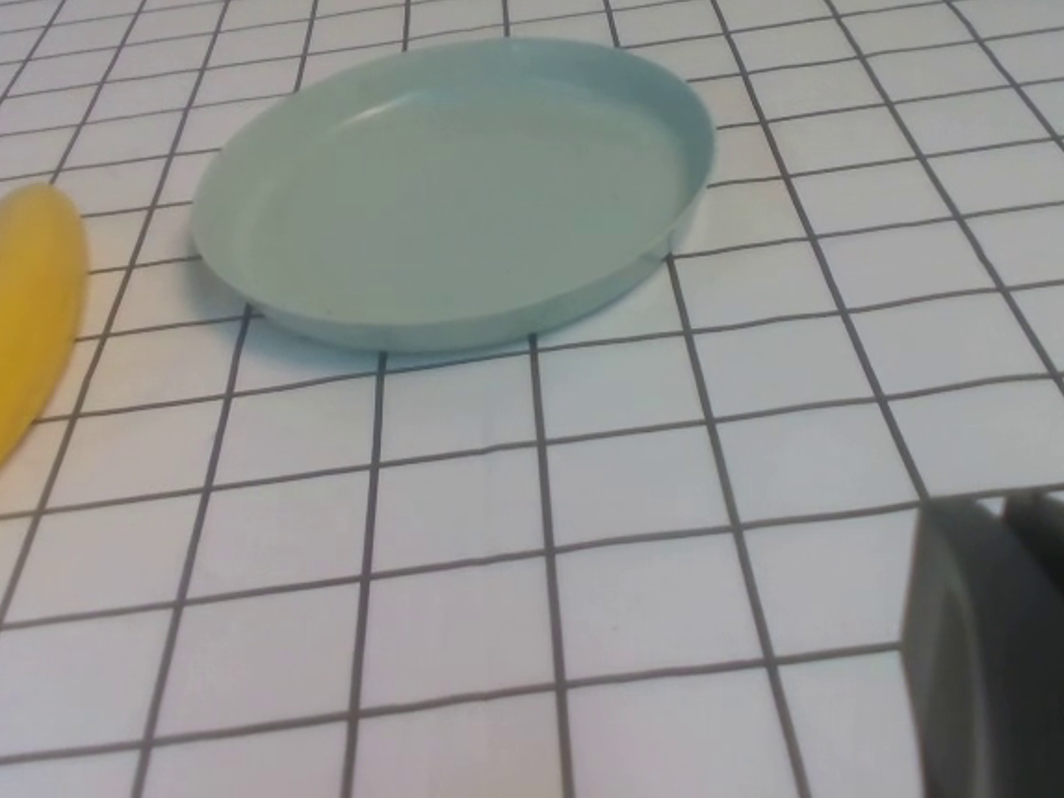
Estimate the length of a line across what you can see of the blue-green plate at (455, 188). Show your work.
Real size ≈ 18.3 cm
Edge pixels: (196, 249), (713, 146)
Size in the image = √((713 - 196)² + (249 - 146)²) = 527 px
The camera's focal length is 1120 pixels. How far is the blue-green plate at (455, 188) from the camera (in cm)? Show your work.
Distance from the camera = focal length × real size / size in the image = 1120 × 18.3 / 527 = 38.9 cm
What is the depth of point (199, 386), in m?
0.362
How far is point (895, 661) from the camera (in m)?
0.259
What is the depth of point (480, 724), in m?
0.260
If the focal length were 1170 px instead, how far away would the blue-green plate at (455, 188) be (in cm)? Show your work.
Distance from the camera = focal length × real size / size in the image = 1170 × 18.3 / 527 = 40.6 cm
